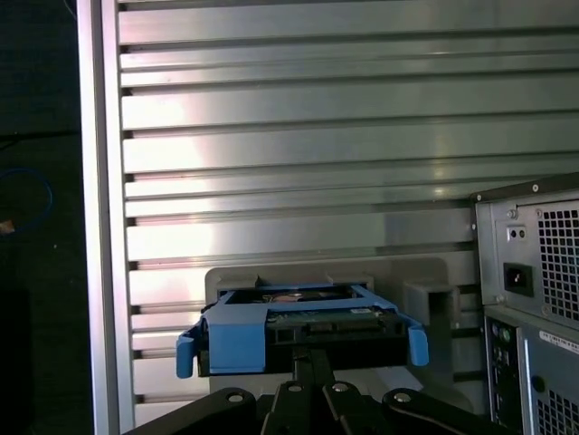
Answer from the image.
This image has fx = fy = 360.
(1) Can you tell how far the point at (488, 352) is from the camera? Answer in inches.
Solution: 12.2 inches
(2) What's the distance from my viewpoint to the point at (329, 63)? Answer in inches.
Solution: 13.0 inches
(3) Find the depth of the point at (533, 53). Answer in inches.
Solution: 13.3 inches
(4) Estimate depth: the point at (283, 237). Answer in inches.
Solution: 12.8 inches
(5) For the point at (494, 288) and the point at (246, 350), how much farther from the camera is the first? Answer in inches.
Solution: 6.0 inches
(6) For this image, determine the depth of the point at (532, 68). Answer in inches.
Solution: 13.2 inches
